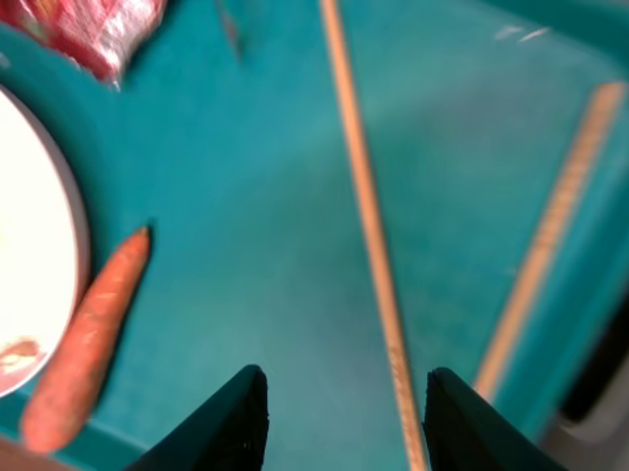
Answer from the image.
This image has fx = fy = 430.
| fingertips to the white bowl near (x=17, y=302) | 0.21 m |
| the teal tray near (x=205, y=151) or the red wrapper nearest fingertips | The teal tray |
